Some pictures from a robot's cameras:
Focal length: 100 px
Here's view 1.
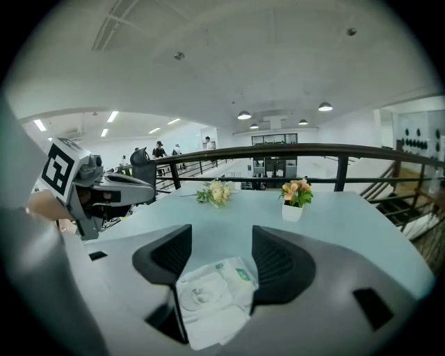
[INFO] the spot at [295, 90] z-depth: 10 ft
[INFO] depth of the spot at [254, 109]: 16 ft
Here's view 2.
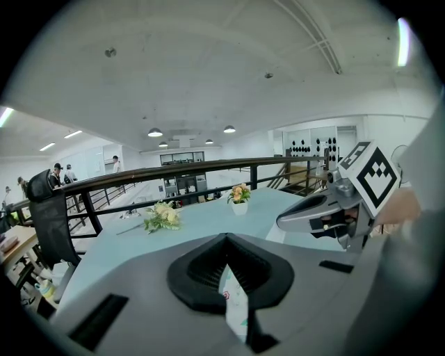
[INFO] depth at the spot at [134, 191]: 12 ft
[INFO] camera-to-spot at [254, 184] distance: 3 ft
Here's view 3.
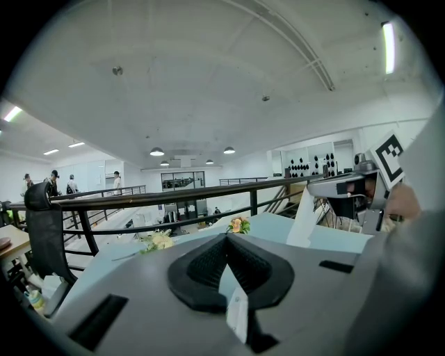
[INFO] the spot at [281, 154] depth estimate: 17 ft
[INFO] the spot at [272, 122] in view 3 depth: 11 ft
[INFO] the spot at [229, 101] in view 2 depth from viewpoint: 12 ft
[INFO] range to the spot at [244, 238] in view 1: 1 ft
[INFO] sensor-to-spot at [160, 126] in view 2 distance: 14 ft
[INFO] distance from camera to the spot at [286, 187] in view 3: 12 ft
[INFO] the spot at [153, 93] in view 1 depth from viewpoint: 6 ft
